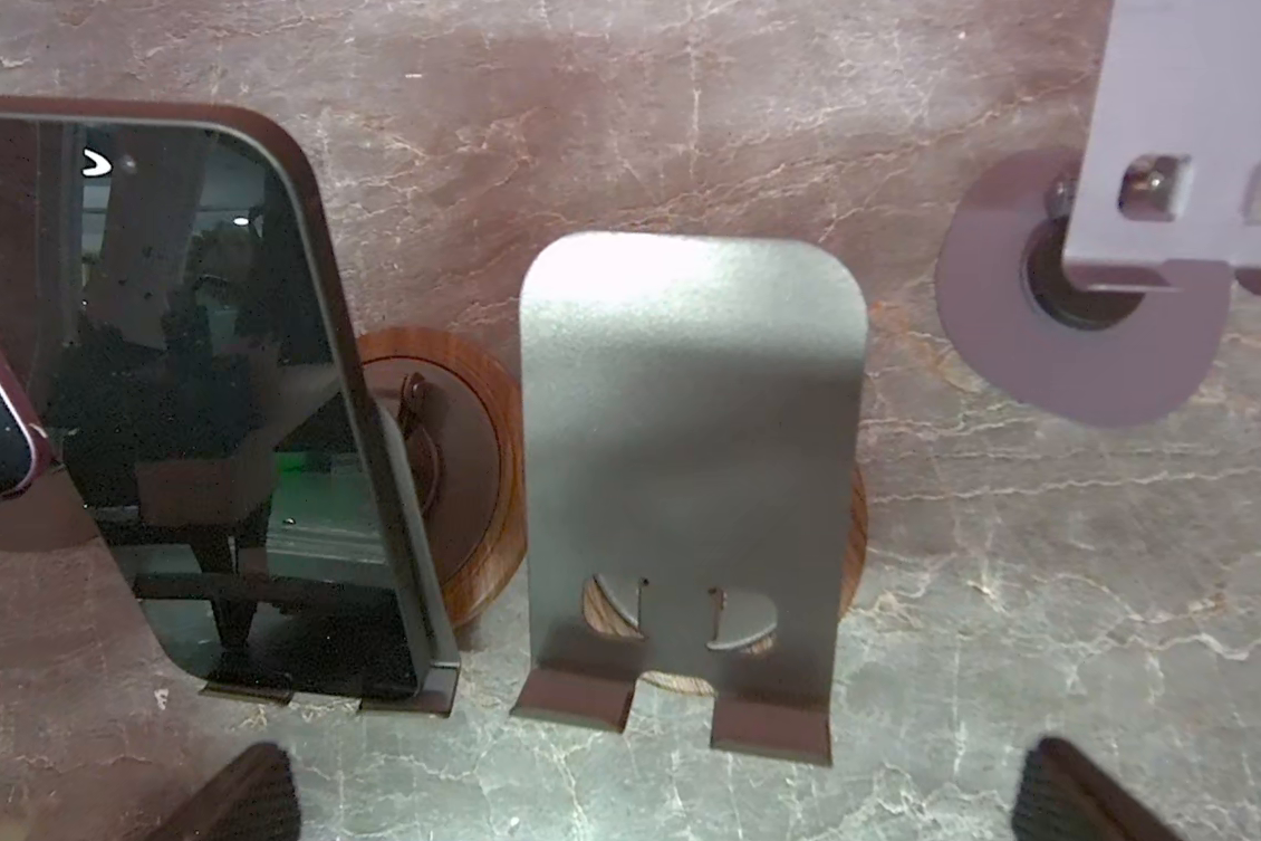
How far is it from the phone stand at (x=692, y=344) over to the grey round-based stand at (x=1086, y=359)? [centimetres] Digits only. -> 14.8
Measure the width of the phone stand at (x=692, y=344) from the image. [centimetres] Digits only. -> 6.6
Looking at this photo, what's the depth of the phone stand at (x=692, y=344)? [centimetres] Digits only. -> 14.6
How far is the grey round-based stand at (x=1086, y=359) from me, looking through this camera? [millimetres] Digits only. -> 227
